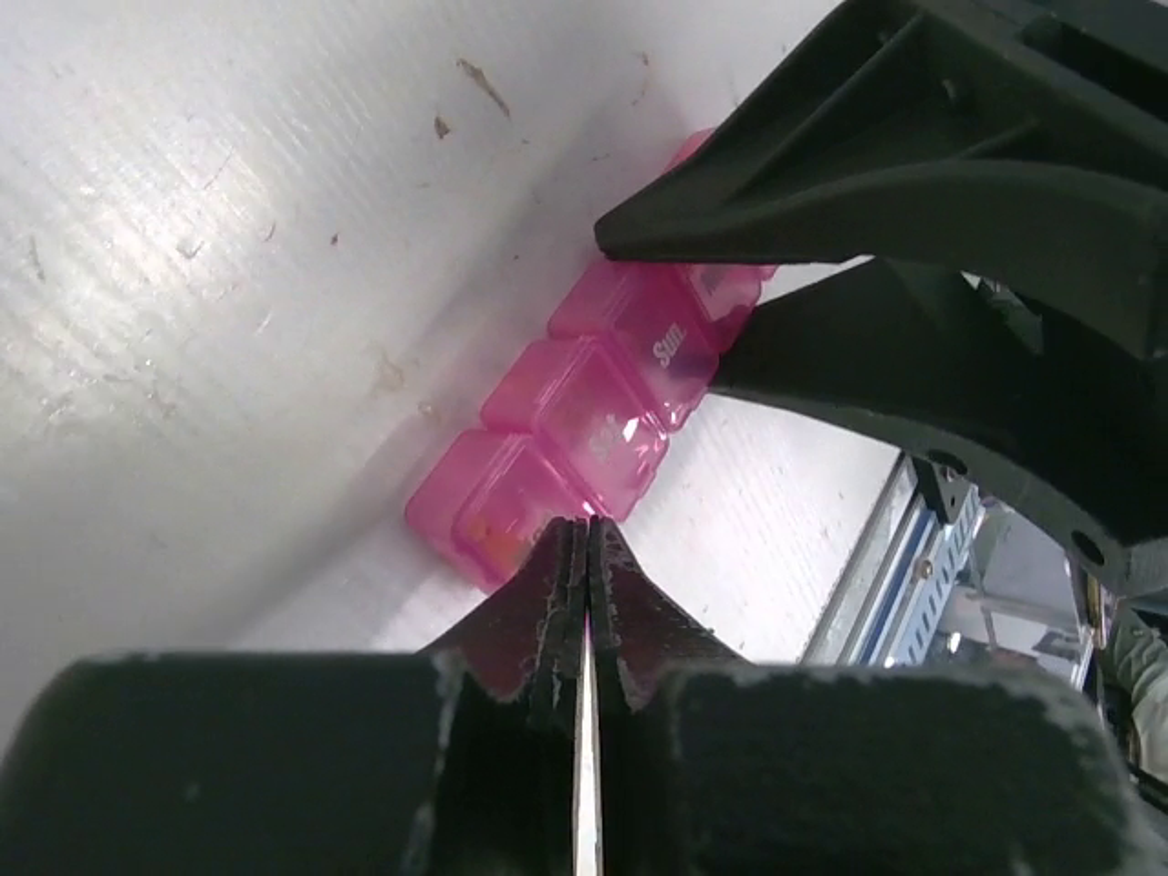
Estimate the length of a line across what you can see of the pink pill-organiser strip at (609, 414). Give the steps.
True size ≈ 4.2 cm
Edge pixels: (524, 350), (663, 456)
Apparent size = √((663 - 524)² + (456 - 350)²) = 175 px
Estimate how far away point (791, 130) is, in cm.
15.4
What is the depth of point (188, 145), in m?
0.117
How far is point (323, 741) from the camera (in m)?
0.032
